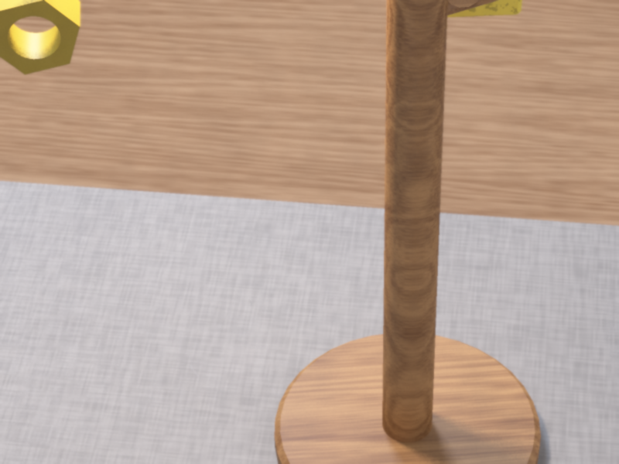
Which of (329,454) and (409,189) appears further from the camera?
(329,454)

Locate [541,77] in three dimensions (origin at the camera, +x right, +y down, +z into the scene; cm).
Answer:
(30.1, -20.0, 242.1)

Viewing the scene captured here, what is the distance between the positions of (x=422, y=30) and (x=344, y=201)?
151.1 centimetres

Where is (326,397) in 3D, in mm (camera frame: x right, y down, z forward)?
(9, 83, 932)

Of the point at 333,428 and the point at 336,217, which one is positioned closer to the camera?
the point at 333,428

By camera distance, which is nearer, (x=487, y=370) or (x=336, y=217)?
(x=487, y=370)

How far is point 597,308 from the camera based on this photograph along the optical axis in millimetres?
993

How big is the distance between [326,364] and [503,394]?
0.297 ft

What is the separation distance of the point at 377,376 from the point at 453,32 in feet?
5.252

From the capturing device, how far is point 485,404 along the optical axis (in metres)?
0.926

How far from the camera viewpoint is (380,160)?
7.566 feet

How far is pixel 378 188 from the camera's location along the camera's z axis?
7.441 feet

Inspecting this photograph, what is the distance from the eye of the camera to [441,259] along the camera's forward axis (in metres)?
1.024

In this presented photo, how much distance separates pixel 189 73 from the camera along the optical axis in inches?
96.19

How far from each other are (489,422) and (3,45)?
1.076 ft

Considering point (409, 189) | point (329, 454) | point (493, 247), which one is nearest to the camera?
point (409, 189)

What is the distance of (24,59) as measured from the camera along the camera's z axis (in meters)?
0.730

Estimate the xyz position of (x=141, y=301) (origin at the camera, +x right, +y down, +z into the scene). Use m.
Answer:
(-0.091, 0.038, 1.004)

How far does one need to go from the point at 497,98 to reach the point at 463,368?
1476 millimetres

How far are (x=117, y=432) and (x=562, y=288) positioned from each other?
0.253 metres

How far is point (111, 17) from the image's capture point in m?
2.537

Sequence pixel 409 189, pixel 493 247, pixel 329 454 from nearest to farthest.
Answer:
1. pixel 409 189
2. pixel 329 454
3. pixel 493 247

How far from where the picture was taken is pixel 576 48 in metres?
2.466
